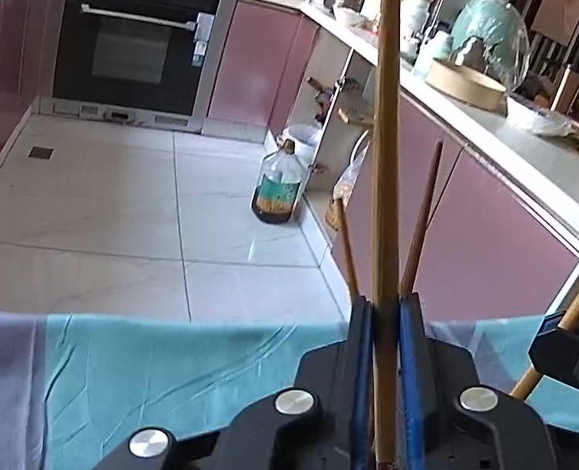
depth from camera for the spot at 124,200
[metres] 1.79 metres
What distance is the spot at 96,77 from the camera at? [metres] 2.15 metres
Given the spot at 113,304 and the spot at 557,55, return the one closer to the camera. the spot at 113,304
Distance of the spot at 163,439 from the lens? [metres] 0.07 metres
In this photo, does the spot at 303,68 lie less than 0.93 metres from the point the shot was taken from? nope
